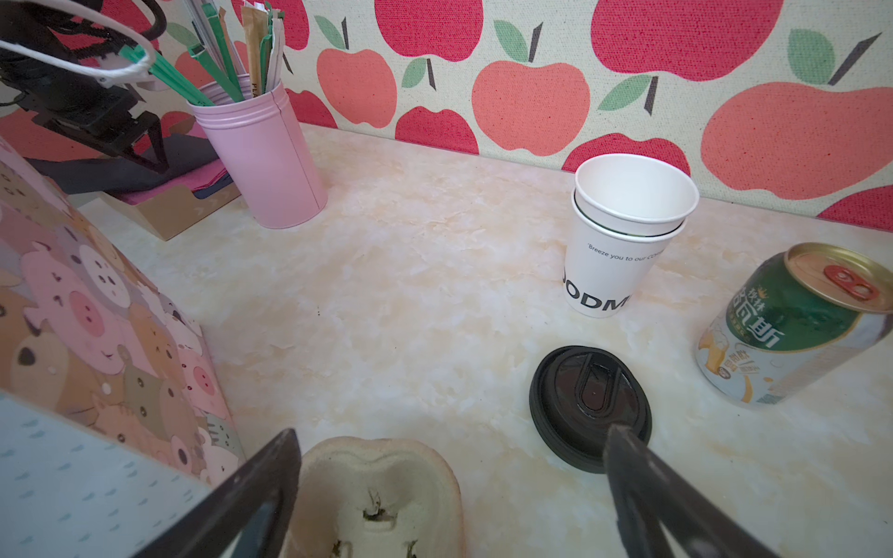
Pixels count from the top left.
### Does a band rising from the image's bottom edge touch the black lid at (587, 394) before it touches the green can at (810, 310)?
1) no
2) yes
2

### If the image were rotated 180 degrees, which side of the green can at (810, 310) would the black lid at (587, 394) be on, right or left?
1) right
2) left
1

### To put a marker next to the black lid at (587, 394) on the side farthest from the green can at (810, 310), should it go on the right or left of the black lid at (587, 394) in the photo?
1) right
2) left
2

